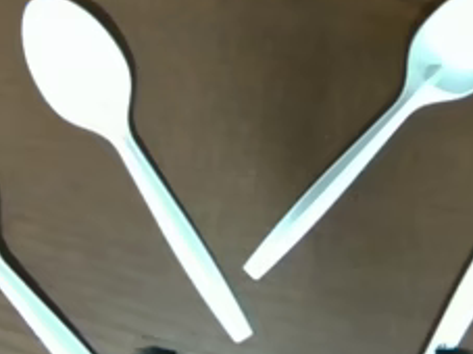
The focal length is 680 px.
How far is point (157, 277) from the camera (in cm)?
28.7
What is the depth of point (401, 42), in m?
0.30
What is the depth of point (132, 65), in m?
0.30
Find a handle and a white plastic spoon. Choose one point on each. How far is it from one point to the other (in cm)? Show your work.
Handle: at (178, 230), depth ≈ 28.8 cm
White plastic spoon: at (71, 51), depth ≈ 28.8 cm
Gap across the image ≈ 8.9 cm
Depth gap = 28.8 - 28.8 = 0.0 cm
Total distance = sqrt(gap across the image^2 + depth gap^2) = sqrt(8.9^2 + 0.0^2) = 8.9 cm
